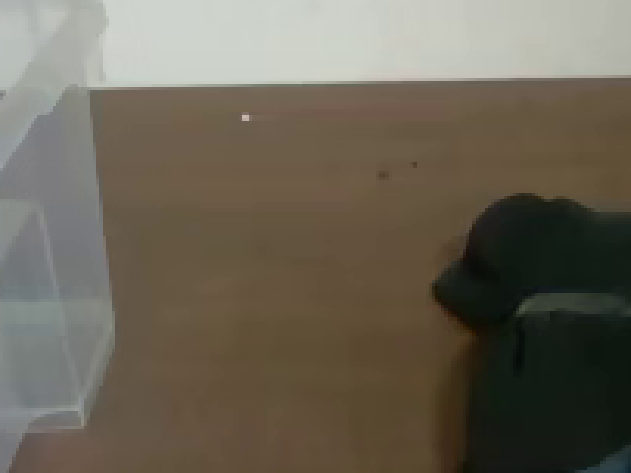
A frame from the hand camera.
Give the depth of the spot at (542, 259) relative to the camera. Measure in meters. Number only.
0.395

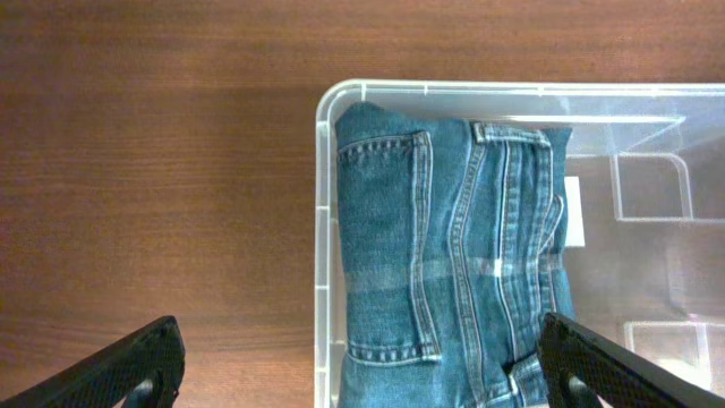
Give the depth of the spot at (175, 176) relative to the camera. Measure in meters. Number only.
0.381

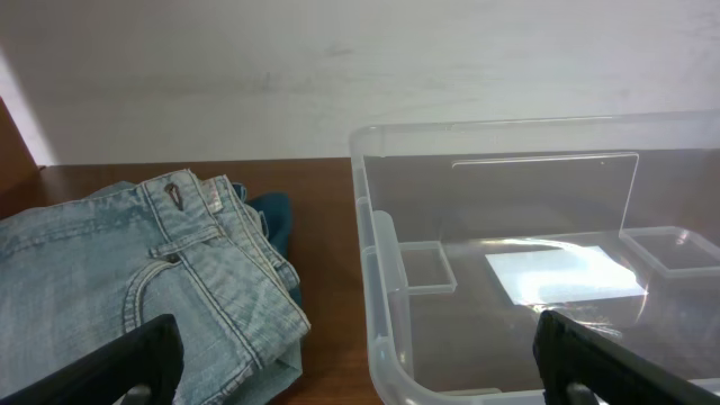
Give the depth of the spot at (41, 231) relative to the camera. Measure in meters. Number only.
0.274

